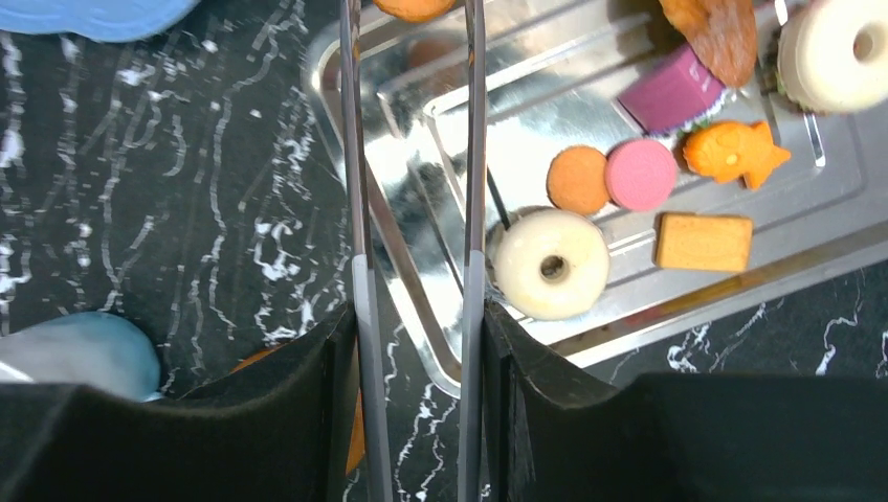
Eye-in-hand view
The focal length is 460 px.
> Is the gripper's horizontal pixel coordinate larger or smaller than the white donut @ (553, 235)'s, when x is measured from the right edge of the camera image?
larger
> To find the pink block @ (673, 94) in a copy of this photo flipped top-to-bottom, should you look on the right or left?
right
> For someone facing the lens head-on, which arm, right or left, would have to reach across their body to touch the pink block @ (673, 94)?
right
